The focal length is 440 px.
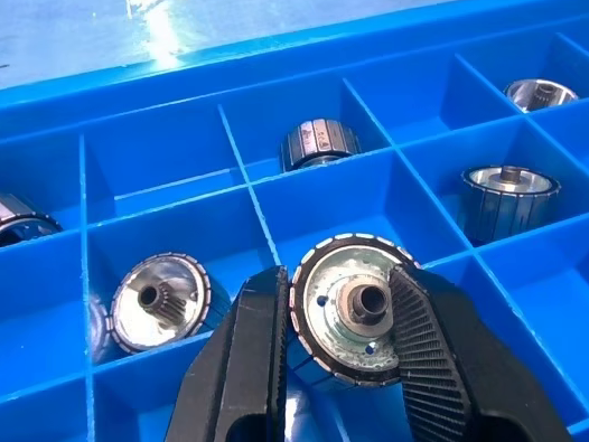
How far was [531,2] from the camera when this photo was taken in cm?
18.4

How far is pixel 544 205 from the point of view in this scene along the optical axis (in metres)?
0.154

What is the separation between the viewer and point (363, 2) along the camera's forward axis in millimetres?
335

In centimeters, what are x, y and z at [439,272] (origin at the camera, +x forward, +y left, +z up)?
(13.2, -4.3, -1.5)

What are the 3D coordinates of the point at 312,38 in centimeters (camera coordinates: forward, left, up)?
(16.8, -0.7, 6.9)

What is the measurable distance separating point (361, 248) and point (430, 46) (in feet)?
0.377

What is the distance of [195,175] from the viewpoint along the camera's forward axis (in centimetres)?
18.9

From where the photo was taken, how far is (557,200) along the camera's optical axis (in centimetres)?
15.7

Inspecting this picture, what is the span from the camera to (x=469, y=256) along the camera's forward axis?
0.431 ft

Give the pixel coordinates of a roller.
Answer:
(347, 308)

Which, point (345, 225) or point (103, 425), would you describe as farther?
point (345, 225)

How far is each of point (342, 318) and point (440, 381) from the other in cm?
3.5

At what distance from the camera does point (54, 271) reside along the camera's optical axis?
14.6cm

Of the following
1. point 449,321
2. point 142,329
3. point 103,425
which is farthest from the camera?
point 142,329

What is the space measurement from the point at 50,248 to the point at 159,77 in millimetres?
69

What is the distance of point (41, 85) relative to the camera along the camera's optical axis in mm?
151

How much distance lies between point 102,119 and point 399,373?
0.131 meters

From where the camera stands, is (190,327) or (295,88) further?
(295,88)
